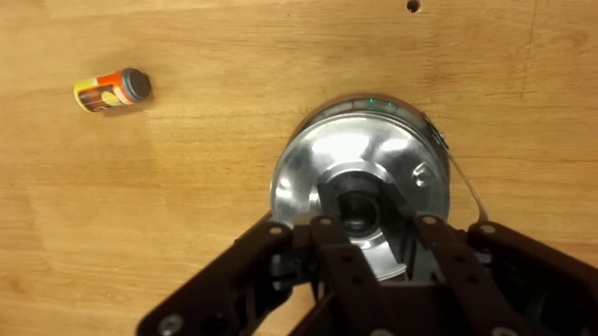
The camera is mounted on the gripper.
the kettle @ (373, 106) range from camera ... 18.4 centimetres
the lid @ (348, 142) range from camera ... 18.0 centimetres
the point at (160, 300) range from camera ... 37.2 centimetres
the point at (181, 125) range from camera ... 30.9 centimetres
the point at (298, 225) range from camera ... 13.3 centimetres
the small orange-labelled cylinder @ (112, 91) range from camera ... 28.0 centimetres
